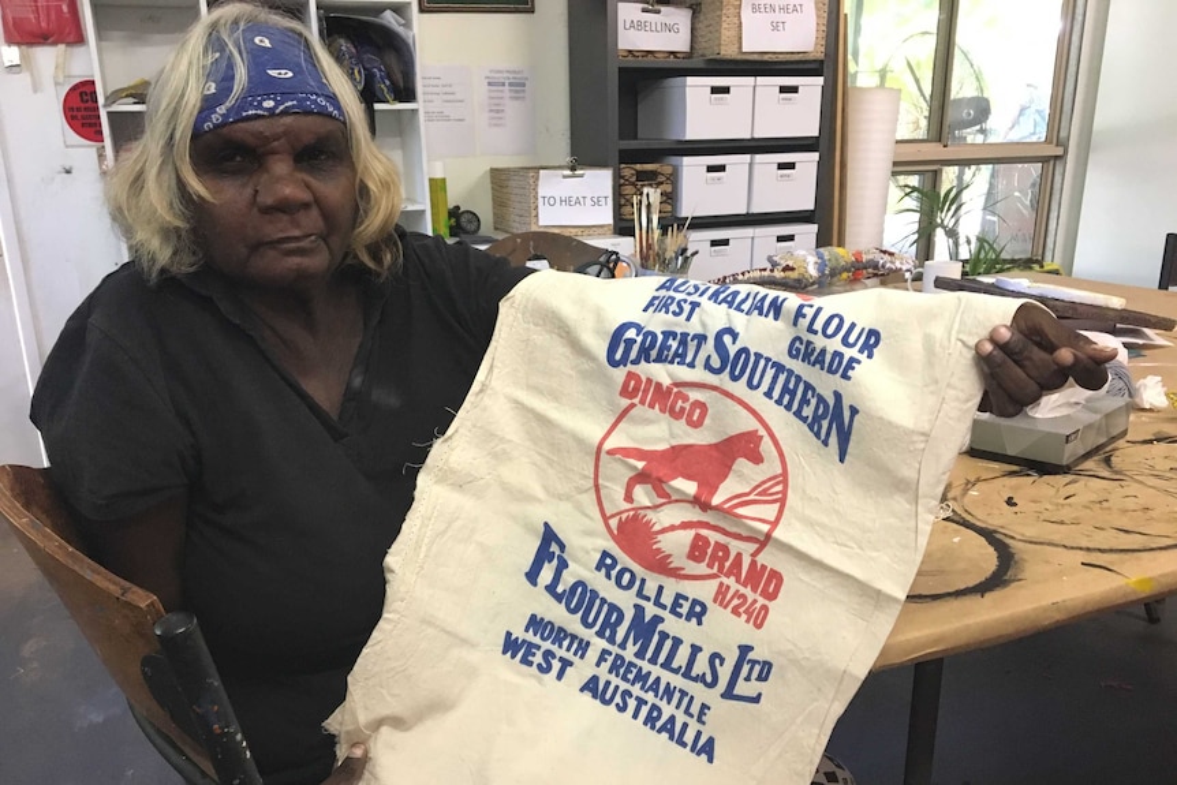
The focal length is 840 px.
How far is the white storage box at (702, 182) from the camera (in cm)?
293.8
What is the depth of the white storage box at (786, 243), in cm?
306.6
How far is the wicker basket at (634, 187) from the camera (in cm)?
287.7
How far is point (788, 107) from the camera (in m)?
2.979
